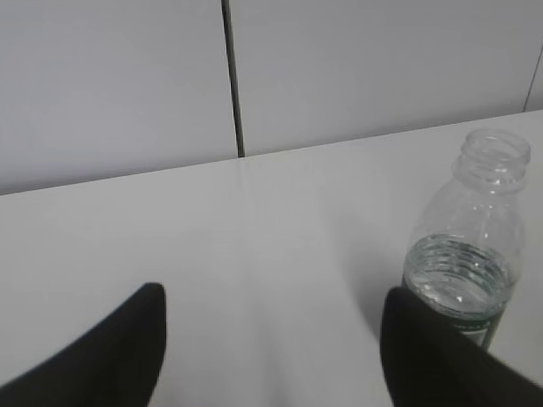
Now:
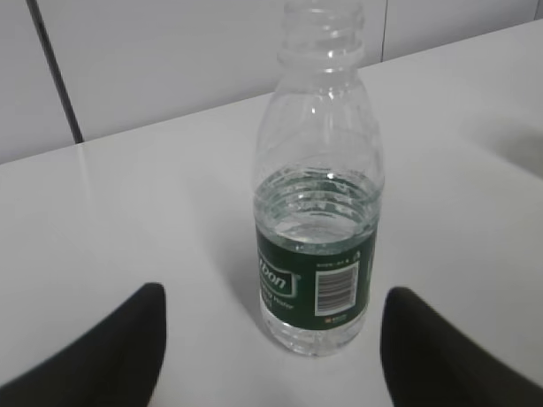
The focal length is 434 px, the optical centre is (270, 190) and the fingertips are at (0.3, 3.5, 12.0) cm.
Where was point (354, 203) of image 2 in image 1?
[487, 275]
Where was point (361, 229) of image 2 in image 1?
[494, 304]
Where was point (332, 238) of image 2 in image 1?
[463, 301]
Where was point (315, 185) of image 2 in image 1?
[454, 253]
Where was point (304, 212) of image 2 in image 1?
[439, 272]
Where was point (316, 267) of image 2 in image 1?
[450, 325]
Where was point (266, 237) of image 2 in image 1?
[407, 284]
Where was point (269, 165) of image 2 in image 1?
[424, 232]
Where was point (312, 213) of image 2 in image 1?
[445, 274]
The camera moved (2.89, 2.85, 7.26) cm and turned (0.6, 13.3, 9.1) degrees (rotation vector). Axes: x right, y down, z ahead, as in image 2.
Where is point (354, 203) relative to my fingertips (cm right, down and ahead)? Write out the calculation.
Same point in image 1: (487, 275)
Lens distortion: small
With the camera's turn undone = (487, 275) rotated by (-0.6, -13.3, -9.1) degrees = (383, 247)
Parallax in y = 247 − 203 = 44 px
Pixels from centre = 247 − 190 = 57 px
Depth = (focal length × move down − pixels from centre × move ahead) ÷ parallax = (434 × 2.85 − 57 × 7.26) ÷ 44 = (1236.9 − 413.82) ÷ 44 = 823.08 ÷ 44 = 18.7 cm
Right of the camera = (x − centre x) × depth ÷ focal length = (354 − 270) × 18.7 ÷ 434 = 3.6 cm
Down from the camera = (y − centre y) × depth ÷ focal length = (203 − 190) × 18.7 ÷ 434 = 0.6 cm
From the fingertips = (right, down, depth) − fingertips = (3.6, 0.6, 18.7) − (0.3, 3.5, 12.0) = (3.3, -2.9, 6.7) cm
Between the fingers? no
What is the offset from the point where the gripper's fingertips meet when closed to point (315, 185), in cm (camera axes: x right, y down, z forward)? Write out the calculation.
Same point in image 1: (454, 253)
Lens distortion: small
With the camera's turn undone = (454, 253) rotated by (-0.6, -13.3, -9.1) degrees = (352, 233)
Parallax in y = 233 − 185 = 48 px
Pixels from centre = 233 − 190 = 43 px
Depth = (focal length × move down − pixels from centre × move ahead) ÷ parallax = (434 × 2.85 − 43 × 7.26) ÷ 48 = (1236.9 − 312.18) ÷ 48 = 924.72 ÷ 48 = 19.3 cm
Right of the camera = (x − centre x) × depth ÷ focal length = (315 − 270) × 19.3 ÷ 434 = 2.0 cm
Down from the camera = (y − centre y) × depth ÷ focal length = (185 − 190) × 19.3 ÷ 434 = -0.2 cm
From the fingertips = (right, down, depth) − fingertips = (2.0, -0.2, 19.3) − (0.3, 3.5, 12.0) = (1.7, -3.7, 7.3) cm
Between the fingers? no
